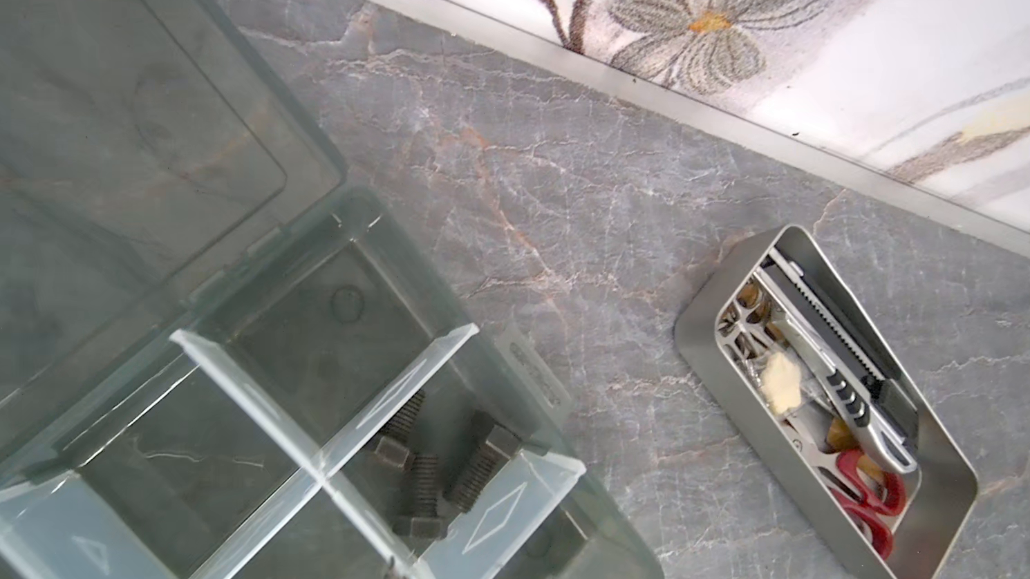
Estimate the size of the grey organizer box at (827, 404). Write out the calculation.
True size ~ 20.8 cm
Edges: (722, 263), (944, 560)
Apparent size = sqrt((944 - 722)**2 + (560 - 263)**2) = 371 px
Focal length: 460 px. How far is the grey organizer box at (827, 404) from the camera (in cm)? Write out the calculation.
Distance from the camera = focal length * true size / apparent size = 460 * 20.8 / 371 = 25.8 cm
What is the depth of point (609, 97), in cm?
25.7
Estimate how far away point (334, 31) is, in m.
0.219
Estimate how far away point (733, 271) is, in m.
0.251
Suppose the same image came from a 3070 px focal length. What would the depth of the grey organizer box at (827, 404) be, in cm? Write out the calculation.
Distance from the camera = focal length * true size / apparent size = 3070 * 20.8 / 371 = 172.1 cm
